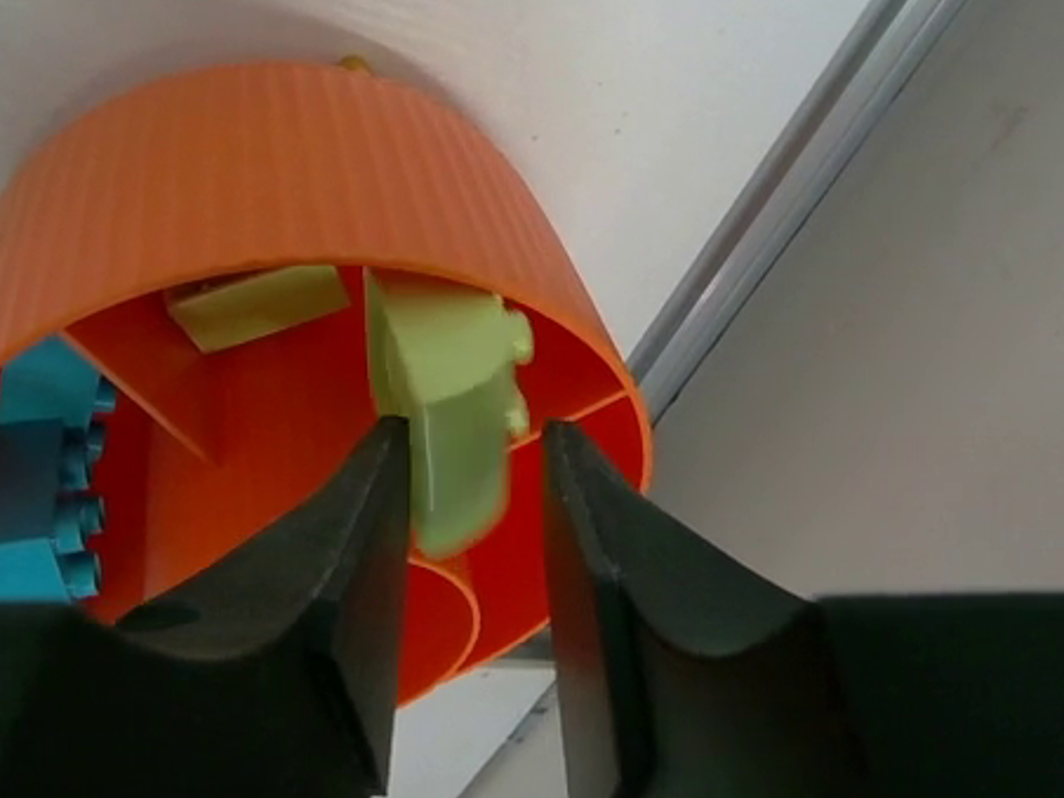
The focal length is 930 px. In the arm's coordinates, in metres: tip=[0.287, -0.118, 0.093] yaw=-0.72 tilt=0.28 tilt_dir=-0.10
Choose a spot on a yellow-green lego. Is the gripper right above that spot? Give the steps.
Yellow-green lego: pixel (450, 344)
Where the gripper would land: (473, 430)
Offset right in the image ≈ -0.003 m
Offset up in the image ≈ 0.015 m
Image right, in the arm's axes = (cos(yaw), sin(yaw)) = (cos(-0.72), sin(-0.72)) = (0.752, -0.659)
Image up, in the arm's axes = (-sin(yaw), cos(yaw)) = (0.659, 0.752)
Move = offset right * image right + offset up * image up = -0.003 * (0.752, -0.659) + 0.015 * (0.659, 0.752) = (0.008, 0.013) m
Goal = tip + move = (0.287, -0.118) + (0.008, 0.013) = (0.295, -0.105) m
Distance to move = sqrt(0.008^2 + 0.013^2) = 0.015 m
Lined up (within 0.02 m)? 0.015 < 0.02, so yes
